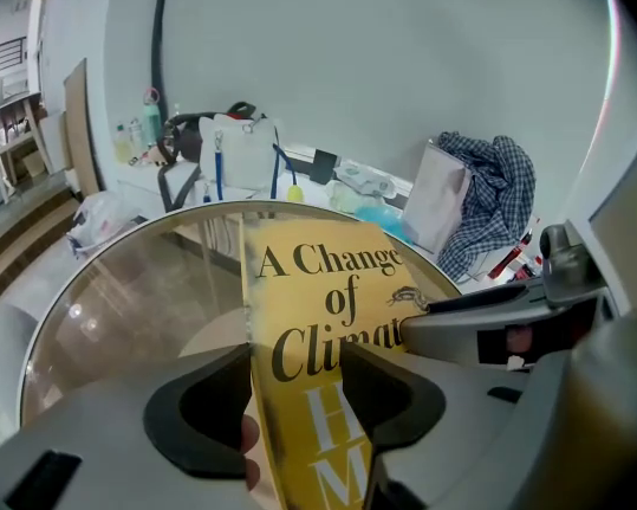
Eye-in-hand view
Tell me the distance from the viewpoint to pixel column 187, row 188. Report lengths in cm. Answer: roughly 43.4 centimeters
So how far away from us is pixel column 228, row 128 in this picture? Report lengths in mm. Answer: roughly 343 millimeters
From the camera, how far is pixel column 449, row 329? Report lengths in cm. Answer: roughly 9.1 centimeters
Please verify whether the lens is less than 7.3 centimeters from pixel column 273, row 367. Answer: no
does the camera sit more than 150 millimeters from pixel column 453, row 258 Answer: yes
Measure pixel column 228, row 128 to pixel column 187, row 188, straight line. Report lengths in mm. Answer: roughly 228 millimeters
